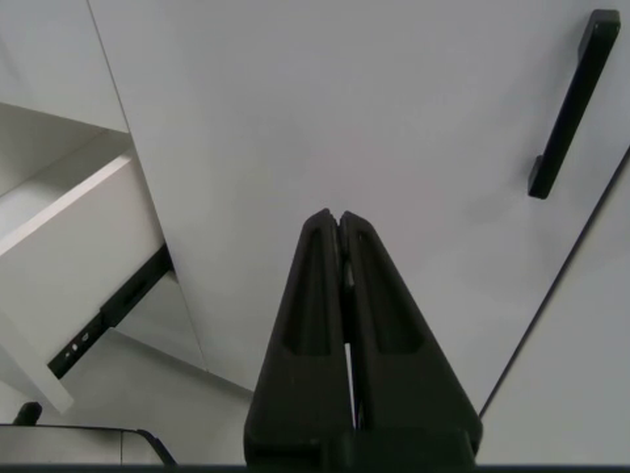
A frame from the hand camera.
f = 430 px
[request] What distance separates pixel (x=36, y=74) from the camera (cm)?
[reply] 39.6 cm
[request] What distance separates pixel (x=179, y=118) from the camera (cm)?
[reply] 35.6 cm
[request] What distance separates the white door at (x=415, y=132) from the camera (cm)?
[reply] 28.0 cm
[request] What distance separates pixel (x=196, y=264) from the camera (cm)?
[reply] 49.0 cm
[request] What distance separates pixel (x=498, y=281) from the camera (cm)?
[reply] 33.7 cm
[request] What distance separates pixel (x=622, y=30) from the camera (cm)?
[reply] 20.5 cm
